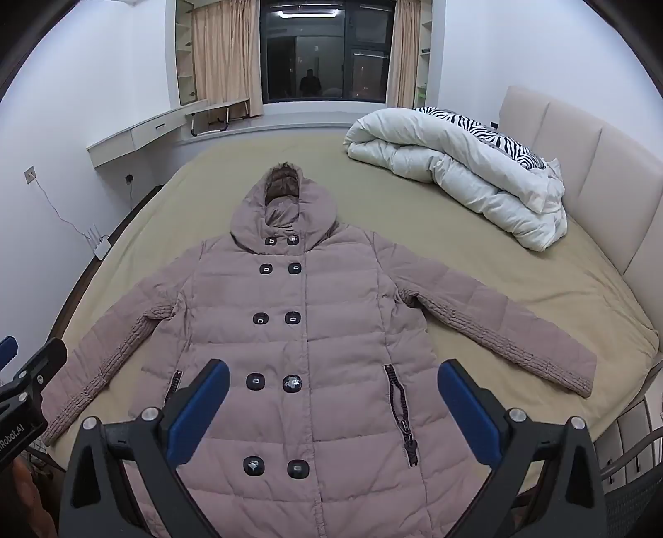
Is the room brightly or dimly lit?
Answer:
The room is brightly lit.
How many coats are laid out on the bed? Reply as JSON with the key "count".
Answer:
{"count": 1}
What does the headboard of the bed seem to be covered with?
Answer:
It seems to be covered with padded leather or a similar smooth upholstery material.
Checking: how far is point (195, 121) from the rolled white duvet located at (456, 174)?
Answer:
approx. 2.27 m
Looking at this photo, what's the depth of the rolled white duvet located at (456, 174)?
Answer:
approx. 0.69 m
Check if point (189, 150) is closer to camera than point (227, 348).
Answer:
no
